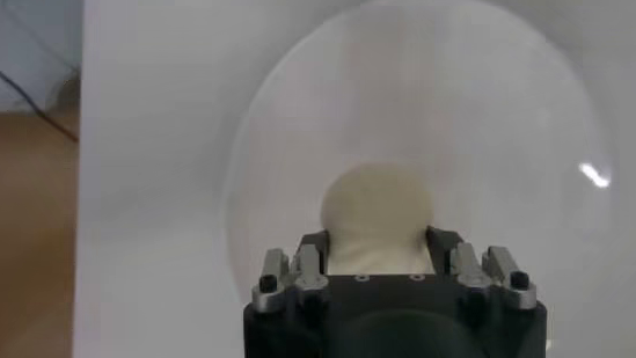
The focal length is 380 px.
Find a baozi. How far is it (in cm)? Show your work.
Position in the image: (375, 201)
Edges: (321, 218), (432, 218)
Apparent span = 432 - 321 = 111 px
Physical span ≈ 7.0 cm
Depth = focal length * physical span / apparent span = 380 * 7.0 / 111 = 24.0 cm
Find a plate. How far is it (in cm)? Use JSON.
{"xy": [512, 106], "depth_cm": 31.5}
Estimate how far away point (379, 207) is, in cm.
24.1
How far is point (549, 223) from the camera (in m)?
0.334
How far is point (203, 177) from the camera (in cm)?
26.5
